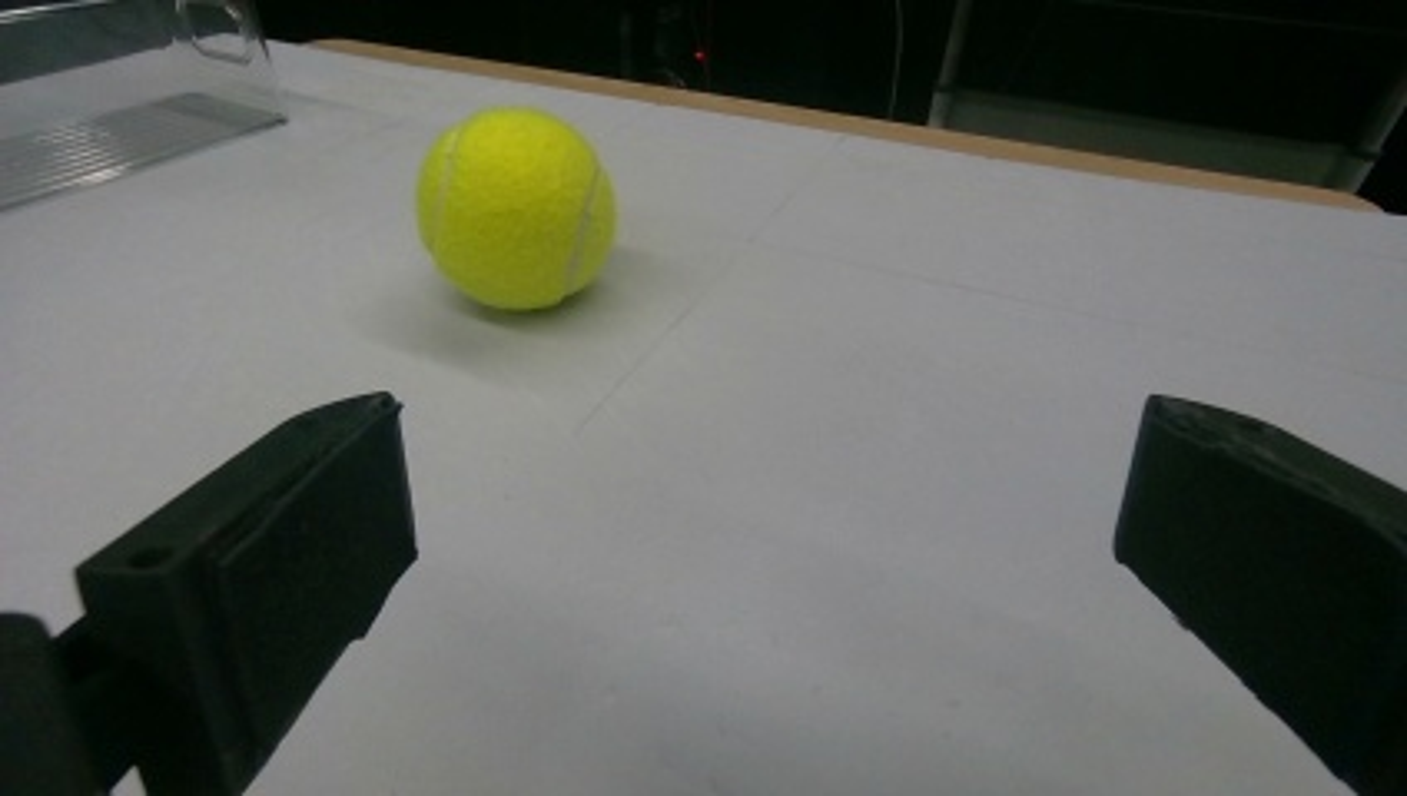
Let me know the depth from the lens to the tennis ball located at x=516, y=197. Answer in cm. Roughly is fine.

Around 22 cm.

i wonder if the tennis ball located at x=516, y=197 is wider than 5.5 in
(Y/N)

N.

